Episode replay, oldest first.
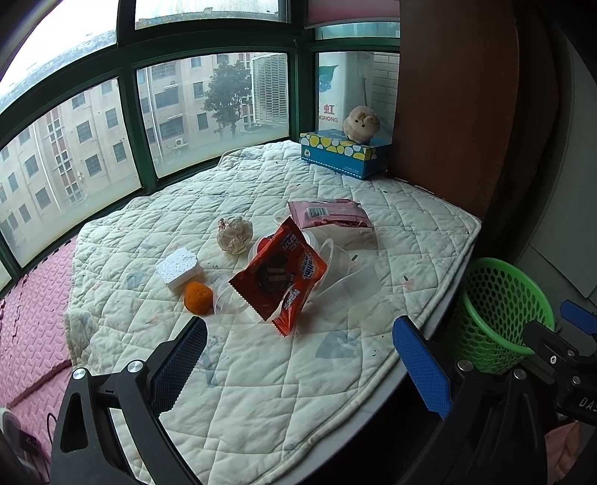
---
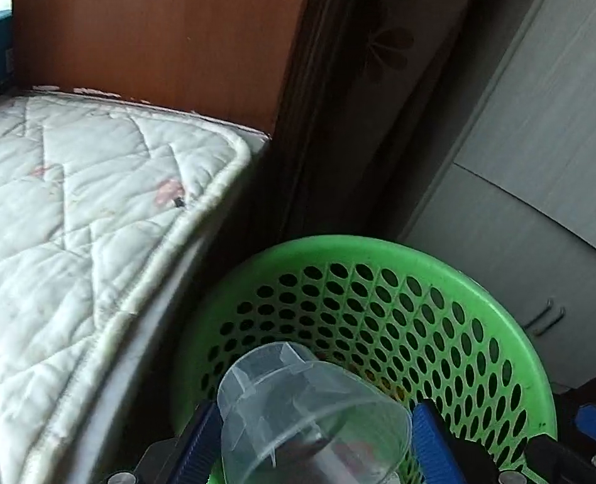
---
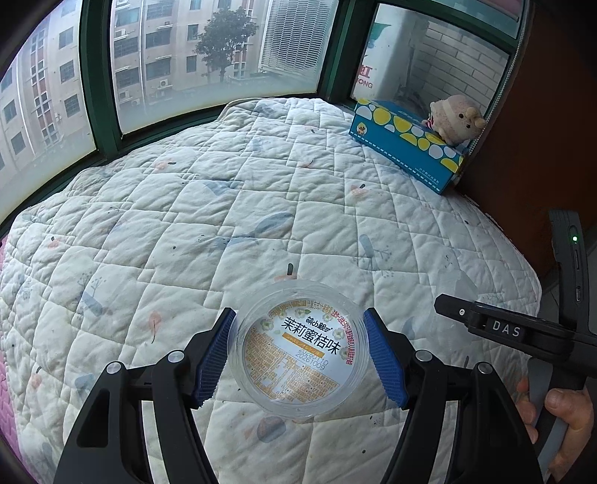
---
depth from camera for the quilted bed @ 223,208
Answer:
The depth is 251 mm.
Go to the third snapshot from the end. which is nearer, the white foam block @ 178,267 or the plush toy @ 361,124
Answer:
Looks like the white foam block.
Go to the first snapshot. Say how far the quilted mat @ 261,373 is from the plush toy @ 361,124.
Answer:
Close to 530 mm.
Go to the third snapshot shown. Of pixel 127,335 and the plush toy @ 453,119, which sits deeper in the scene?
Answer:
The plush toy @ 453,119, by depth.
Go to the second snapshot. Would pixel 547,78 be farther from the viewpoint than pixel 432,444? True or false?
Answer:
true
